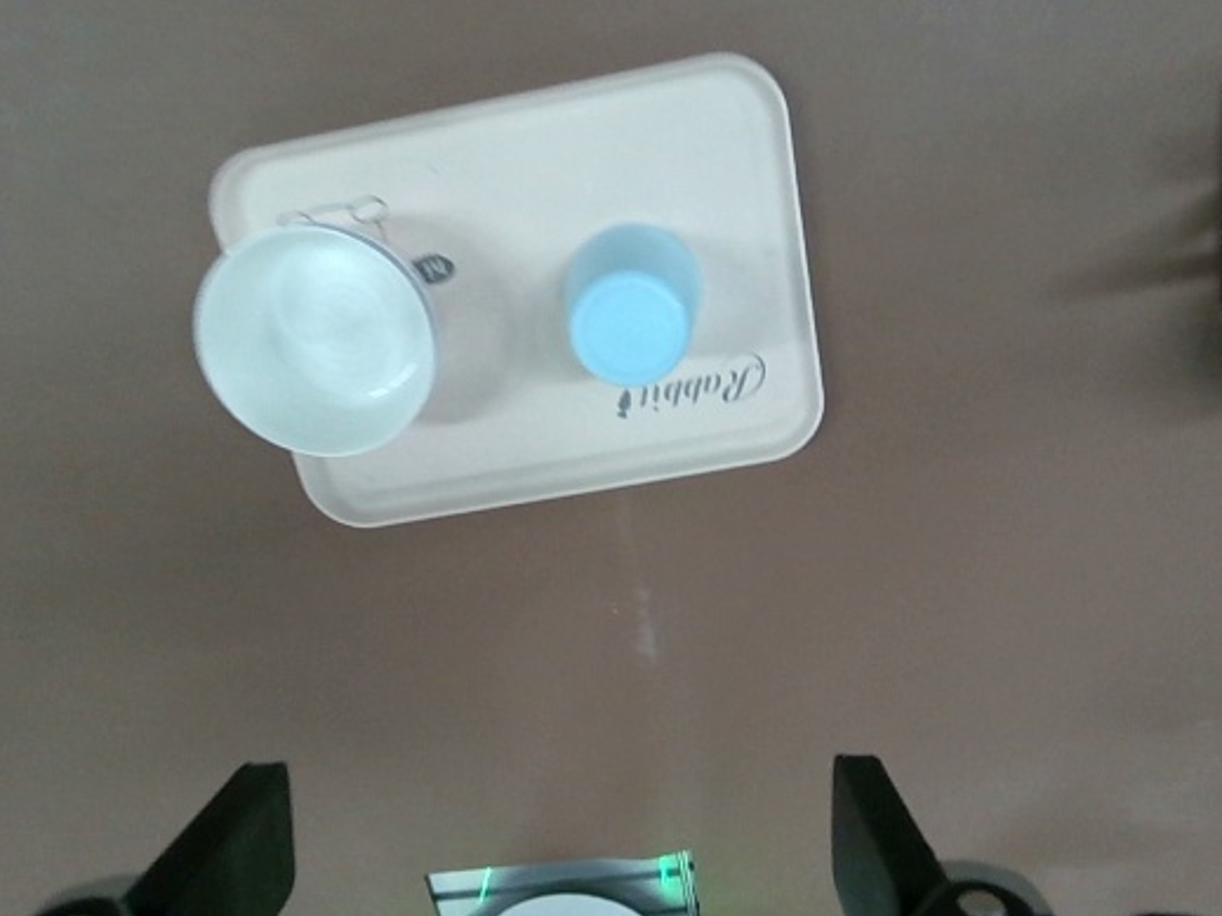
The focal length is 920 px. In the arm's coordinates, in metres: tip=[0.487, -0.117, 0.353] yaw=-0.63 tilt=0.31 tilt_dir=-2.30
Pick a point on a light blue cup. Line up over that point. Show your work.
Light blue cup: at (634, 279)
Spot straight below the gripper: (617, 335)
Error right in the picture ≈ 0.009 m
Error up in the picture ≈ 0.025 m
Picture right, in the arm's axes = (cos(yaw), sin(yaw)) = (cos(-0.63), sin(-0.63)) = (0.808, -0.589)
Picture up, in the arm's axes = (-sin(yaw), cos(yaw)) = (0.589, 0.808)
Move = error right × picture right + error up × picture up = 0.009 × (0.808, -0.589) + 0.025 × (0.589, 0.808) = (0.022, 0.015) m
Goal = tip + move = (0.487, -0.117) + (0.022, 0.015) = (0.509, -0.102) m
Length of the move = √(0.022² + 0.015²) = 0.027 m
Lined up already (within 0.02 m)? 0.027 ≥ 0.02, so no
